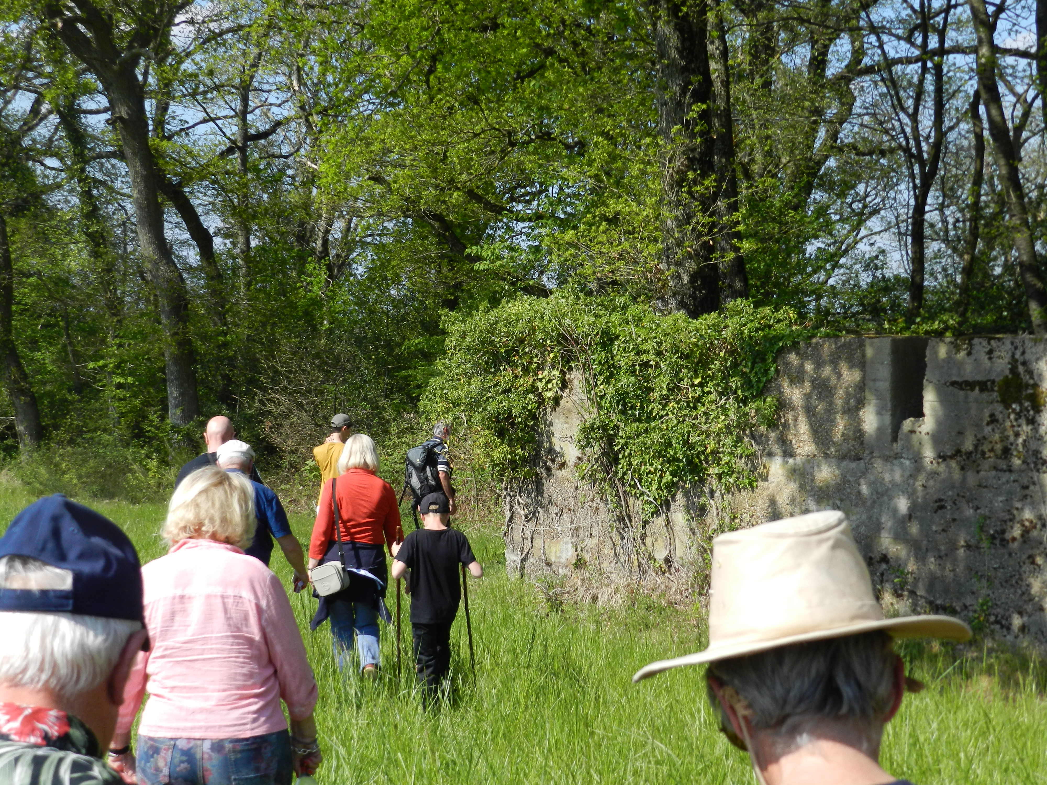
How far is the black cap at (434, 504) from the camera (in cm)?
1035.0
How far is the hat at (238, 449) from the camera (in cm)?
970.0
